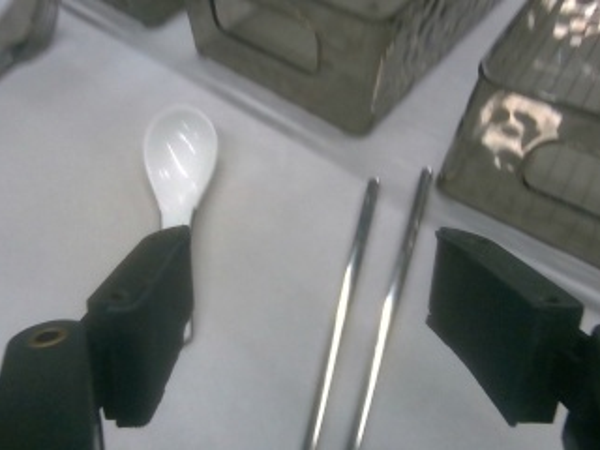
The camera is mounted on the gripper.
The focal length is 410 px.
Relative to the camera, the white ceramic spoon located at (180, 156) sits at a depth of 0.23 m.
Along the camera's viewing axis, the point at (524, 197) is 0.20 m out.
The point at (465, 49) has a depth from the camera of 0.30 m.
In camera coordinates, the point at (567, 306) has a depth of 0.07 m.
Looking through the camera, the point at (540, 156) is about 0.18 m away.
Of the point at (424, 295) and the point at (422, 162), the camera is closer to the point at (424, 295).
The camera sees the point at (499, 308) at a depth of 0.08 m.
